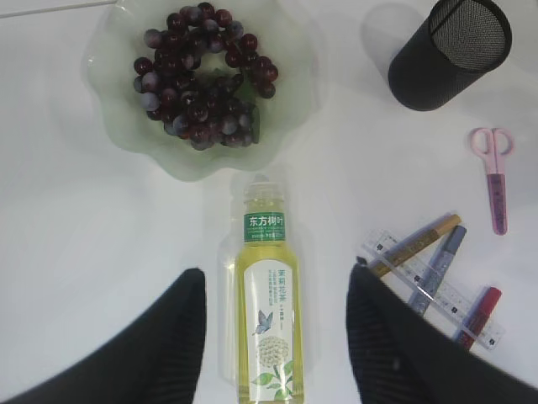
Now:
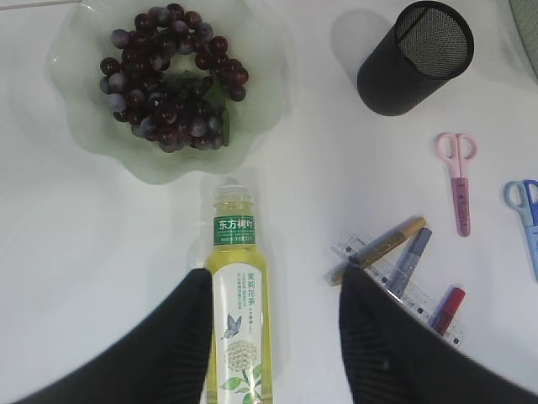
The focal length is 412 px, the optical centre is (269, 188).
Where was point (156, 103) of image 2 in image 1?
[188, 101]
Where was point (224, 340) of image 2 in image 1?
[256, 336]
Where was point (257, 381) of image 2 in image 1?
[289, 378]
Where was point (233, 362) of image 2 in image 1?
[264, 358]
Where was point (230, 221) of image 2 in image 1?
[261, 218]
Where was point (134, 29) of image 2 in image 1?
[166, 28]
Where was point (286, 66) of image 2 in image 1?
[315, 62]
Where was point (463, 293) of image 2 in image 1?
[499, 292]
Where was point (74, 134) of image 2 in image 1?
[109, 132]
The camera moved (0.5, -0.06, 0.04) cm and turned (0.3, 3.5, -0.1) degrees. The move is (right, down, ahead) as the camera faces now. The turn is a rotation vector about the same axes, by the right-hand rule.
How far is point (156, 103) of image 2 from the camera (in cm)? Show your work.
Same point in image 1: (188, 101)
Lens distortion: small
With the camera's turn undone = (188, 101) rotated by (-0.3, -3.5, 0.1) degrees = (162, 102)
Disparity in x = 162 - 156 = 6 px, too small to triangulate
Depth by eye: about 38.4 cm
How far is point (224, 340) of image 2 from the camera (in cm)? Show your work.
Same point in image 1: (256, 336)
Lens distortion: small
With the camera's turn undone = (256, 336) rotated by (-0.3, -3.5, 0.1) degrees = (230, 339)
Disparity in x = 230 - 224 = 6 px, too small to triangulate
Depth by eye: about 36.2 cm
